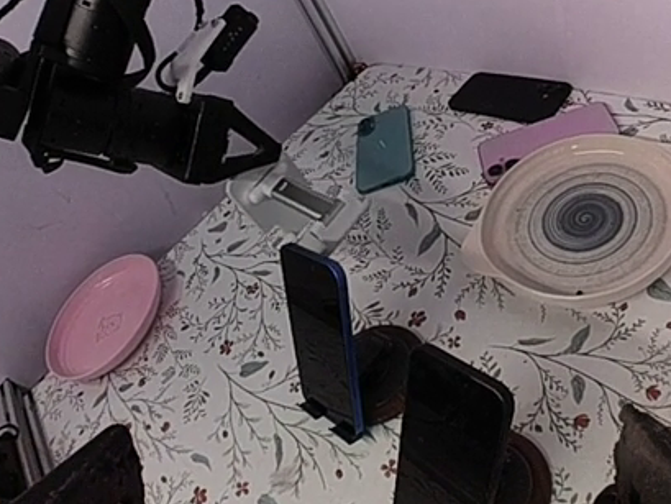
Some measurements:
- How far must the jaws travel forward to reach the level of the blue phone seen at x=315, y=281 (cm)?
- 24.3 cm
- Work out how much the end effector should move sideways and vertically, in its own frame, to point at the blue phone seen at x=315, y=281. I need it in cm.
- 3.8 cm left and 13.7 cm down
